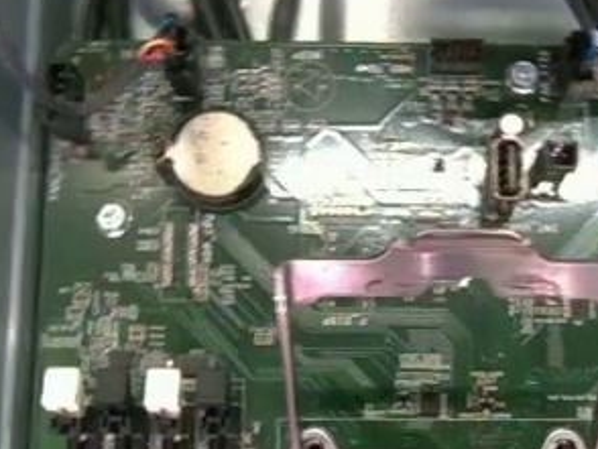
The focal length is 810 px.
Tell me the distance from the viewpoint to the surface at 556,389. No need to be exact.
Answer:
Maybe 17 cm.
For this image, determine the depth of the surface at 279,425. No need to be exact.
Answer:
I'd say 18 cm.
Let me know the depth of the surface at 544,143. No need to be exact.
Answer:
It's about 18 cm away.
